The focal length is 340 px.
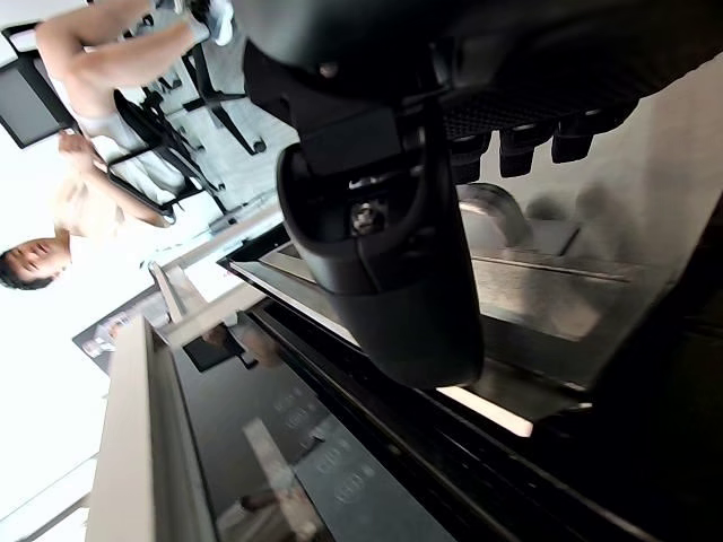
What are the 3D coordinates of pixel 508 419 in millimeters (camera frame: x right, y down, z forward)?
(38, 39, 92)

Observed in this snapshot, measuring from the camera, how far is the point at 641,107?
0.16 metres

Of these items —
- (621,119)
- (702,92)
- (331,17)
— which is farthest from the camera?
(702,92)

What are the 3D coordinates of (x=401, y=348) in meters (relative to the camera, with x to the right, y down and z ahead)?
(0.007, 0.015, 0.072)

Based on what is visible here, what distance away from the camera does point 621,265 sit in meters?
0.13

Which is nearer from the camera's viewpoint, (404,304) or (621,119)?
(404,304)

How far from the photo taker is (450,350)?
0.243ft

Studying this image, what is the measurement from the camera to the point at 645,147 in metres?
0.16

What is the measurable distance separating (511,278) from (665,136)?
10.5 centimetres

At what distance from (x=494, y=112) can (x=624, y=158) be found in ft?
0.45

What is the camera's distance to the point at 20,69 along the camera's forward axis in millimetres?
1218

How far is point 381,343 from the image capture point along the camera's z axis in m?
0.07

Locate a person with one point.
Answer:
(78, 202)

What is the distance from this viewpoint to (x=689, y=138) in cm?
15.1

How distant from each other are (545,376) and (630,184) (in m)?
0.12

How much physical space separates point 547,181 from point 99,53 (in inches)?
54.01

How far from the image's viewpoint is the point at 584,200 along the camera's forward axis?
6.64 inches

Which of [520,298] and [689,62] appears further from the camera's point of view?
[520,298]

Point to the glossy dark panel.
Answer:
(339, 451)
